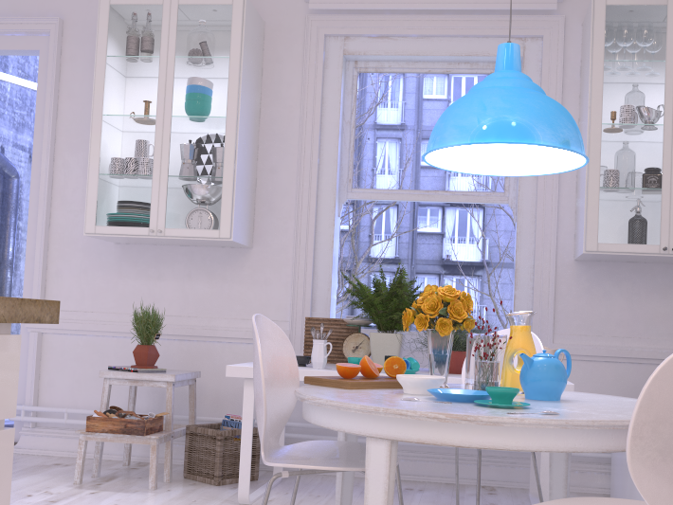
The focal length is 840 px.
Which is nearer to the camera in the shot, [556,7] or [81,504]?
[81,504]

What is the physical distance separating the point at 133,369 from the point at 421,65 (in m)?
2.34

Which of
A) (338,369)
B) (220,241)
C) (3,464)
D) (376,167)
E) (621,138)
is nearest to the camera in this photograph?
(3,464)

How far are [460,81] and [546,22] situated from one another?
573 millimetres

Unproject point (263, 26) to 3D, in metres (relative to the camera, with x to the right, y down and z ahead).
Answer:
(-0.42, -1.30, 4.90)

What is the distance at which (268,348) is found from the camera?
2.55 meters

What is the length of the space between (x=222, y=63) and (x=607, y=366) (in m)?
2.61

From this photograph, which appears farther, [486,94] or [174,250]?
[174,250]

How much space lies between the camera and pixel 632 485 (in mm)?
3595

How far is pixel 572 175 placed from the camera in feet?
15.0

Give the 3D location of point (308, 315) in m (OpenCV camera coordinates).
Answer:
(-0.16, 0.36, 4.73)

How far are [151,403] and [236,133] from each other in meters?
1.62

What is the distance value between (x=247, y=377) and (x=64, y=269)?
5.93 feet

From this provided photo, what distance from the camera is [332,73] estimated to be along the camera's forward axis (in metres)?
4.87

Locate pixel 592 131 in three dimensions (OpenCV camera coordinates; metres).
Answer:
(1.28, -0.61, 4.17)

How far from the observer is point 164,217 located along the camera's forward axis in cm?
450

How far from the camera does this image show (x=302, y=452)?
100.0 inches

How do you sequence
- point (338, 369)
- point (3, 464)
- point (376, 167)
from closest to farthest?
point (3, 464) < point (338, 369) < point (376, 167)

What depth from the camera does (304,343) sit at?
440 cm

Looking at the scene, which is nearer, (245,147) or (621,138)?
(621,138)

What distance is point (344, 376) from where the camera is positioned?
2625mm

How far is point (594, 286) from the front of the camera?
176 inches

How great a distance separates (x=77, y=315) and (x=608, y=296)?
119 inches
